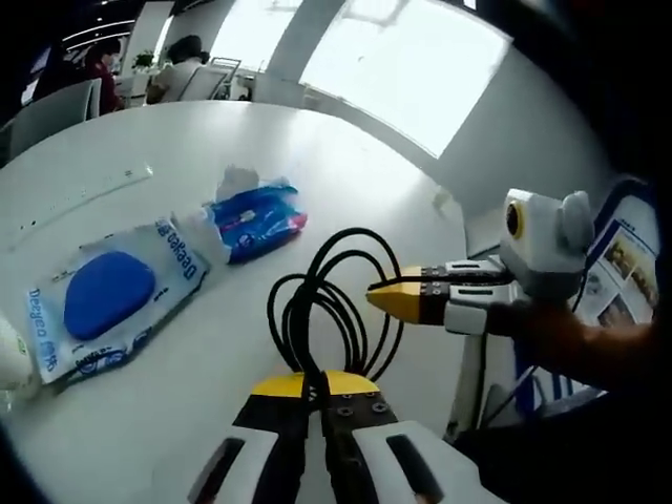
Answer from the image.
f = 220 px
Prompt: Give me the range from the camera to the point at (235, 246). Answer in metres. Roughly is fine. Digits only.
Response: 0.22

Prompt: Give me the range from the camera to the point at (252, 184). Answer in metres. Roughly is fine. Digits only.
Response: 0.24

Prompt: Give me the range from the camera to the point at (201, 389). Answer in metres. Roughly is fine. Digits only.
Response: 0.14

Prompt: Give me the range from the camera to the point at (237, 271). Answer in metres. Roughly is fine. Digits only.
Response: 0.23

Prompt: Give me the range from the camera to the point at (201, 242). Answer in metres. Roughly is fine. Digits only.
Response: 0.23

